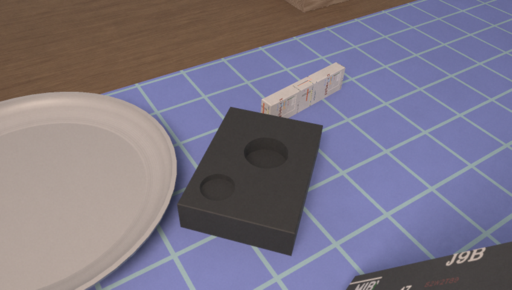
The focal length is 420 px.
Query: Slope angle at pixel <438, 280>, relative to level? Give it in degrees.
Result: 58
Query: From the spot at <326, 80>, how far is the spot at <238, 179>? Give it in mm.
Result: 132
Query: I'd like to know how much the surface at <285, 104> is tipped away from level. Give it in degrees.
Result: 90
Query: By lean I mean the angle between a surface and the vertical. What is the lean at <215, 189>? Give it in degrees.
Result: 90
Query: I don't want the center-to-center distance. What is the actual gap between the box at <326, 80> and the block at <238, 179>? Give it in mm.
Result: 9
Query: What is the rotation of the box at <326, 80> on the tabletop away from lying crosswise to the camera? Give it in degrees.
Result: 41
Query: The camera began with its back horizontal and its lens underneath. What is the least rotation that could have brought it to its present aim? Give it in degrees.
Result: 47
